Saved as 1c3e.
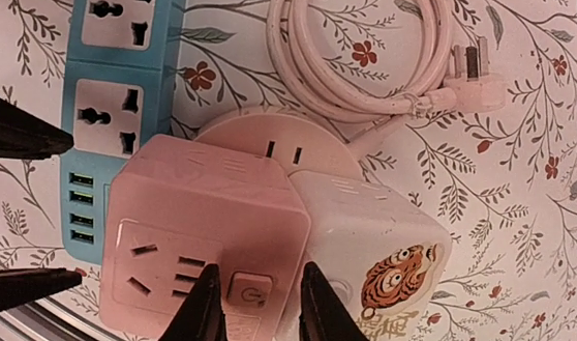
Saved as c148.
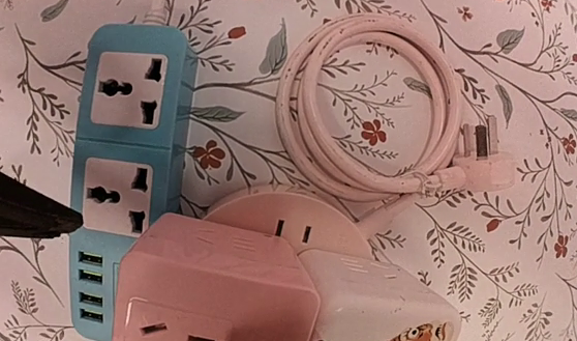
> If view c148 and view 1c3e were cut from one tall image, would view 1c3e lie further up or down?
Down.
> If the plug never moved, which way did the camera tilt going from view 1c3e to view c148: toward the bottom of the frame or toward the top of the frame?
Toward the top of the frame.
